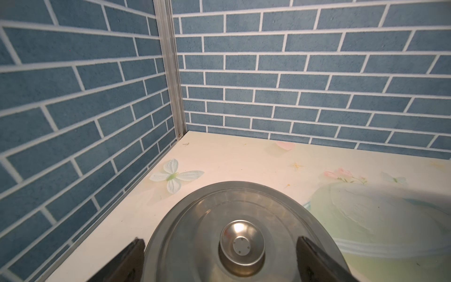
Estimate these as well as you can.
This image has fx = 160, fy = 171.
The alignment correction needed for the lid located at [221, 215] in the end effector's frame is 0.2 centimeters to the right and 12.5 centimeters down.
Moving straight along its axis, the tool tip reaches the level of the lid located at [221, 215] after 13.1 centimeters.
